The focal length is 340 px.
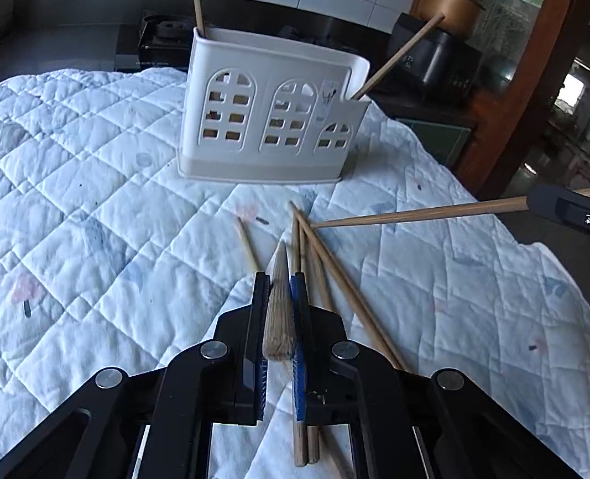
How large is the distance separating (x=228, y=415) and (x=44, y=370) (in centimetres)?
17.3

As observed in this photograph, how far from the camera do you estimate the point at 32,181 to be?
10.21 inches

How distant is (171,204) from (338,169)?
0.658ft

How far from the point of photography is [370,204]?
392 millimetres

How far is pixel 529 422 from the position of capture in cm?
22.2

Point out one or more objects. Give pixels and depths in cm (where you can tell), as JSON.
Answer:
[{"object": "loose chopsticks", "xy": [337, 272], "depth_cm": 29.2}, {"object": "white utensil holder", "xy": [272, 115], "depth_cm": 30.7}, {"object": "wooden chopstick", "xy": [278, 315]}, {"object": "quilted cloth", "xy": [56, 226], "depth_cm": 23.7}]

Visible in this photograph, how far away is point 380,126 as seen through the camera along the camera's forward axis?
58.6 cm

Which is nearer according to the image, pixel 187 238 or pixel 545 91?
pixel 187 238

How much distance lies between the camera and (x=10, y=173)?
10.02 inches

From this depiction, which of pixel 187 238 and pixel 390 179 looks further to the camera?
pixel 390 179

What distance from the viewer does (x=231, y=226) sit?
30.2cm

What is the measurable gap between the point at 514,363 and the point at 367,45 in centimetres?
129.4

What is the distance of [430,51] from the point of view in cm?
87.7

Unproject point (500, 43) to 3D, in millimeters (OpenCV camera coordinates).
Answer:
(776, -687, 933)

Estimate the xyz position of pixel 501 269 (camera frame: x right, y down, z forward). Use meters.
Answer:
(0.261, 0.045, 0.374)

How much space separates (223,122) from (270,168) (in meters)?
0.076

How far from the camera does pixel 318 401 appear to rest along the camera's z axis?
7.2 cm

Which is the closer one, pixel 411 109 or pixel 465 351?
pixel 465 351
